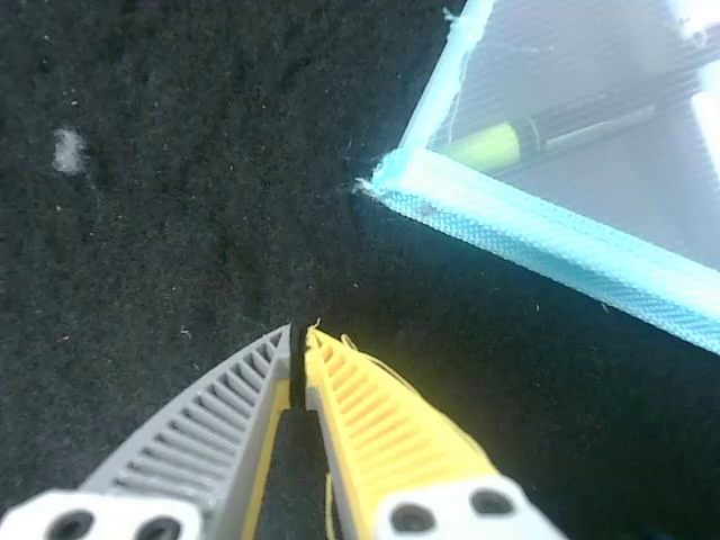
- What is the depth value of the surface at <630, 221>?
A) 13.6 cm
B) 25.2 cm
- A)
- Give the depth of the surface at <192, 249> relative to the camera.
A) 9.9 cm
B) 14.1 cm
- B)
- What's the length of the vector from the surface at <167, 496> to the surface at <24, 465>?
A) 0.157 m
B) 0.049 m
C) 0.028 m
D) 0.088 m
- D)
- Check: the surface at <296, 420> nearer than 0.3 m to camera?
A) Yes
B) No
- A)
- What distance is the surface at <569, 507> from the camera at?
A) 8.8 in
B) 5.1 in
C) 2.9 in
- B)
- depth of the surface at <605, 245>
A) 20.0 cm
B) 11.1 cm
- B)
